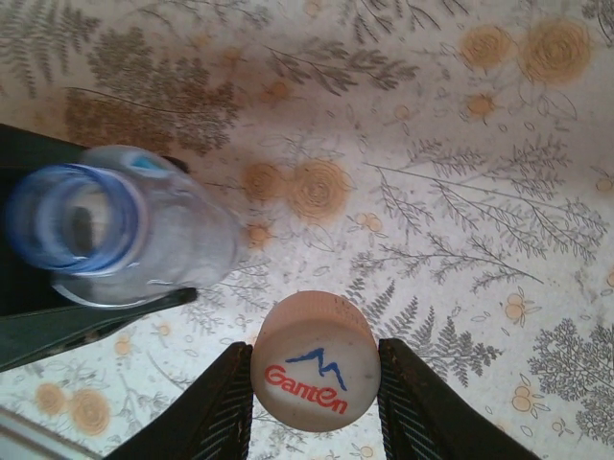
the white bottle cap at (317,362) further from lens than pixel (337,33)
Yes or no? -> no
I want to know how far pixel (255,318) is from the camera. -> roughly 27.6 centimeters
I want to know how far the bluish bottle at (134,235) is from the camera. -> roughly 10.5 centimeters
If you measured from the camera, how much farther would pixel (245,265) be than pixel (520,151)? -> roughly 4.1 centimeters
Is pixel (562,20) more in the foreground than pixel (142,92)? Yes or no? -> yes
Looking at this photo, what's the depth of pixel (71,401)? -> roughly 31.3 centimeters
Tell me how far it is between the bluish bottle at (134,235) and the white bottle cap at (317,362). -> roughly 6.2 centimeters
